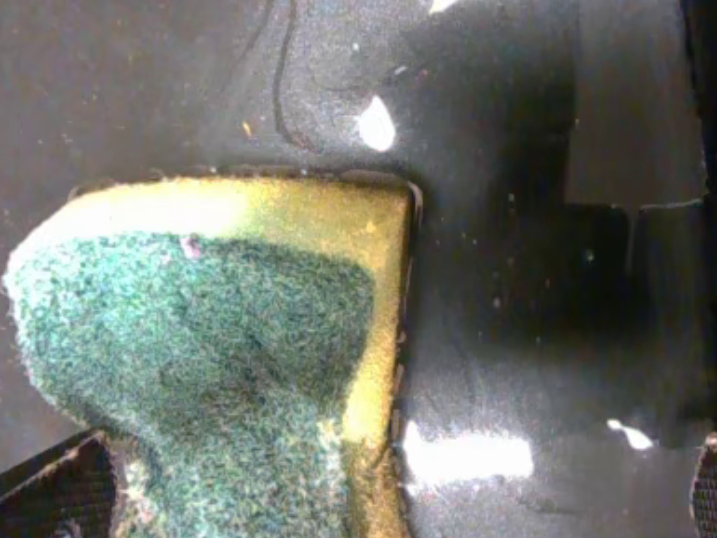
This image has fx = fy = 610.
As far as I can tell, the surface at (710,501) is 8.9 cm from the camera.
Along the camera's viewing axis, the surface at (49,45) is 10.4 cm out.
The real-world distance between the surface at (535,216) and the surface at (455,356) is approximately 2.9 cm.
The image puts the surface at (455,356) at a depth of 10.9 cm.
From the surface at (49,45) to the surface at (710,501) it is 13.0 cm.
Seen from the camera, the surface at (501,406) lies at a depth of 11.0 cm.
Measured from the camera, the surface at (535,216) is 9.8 cm away.
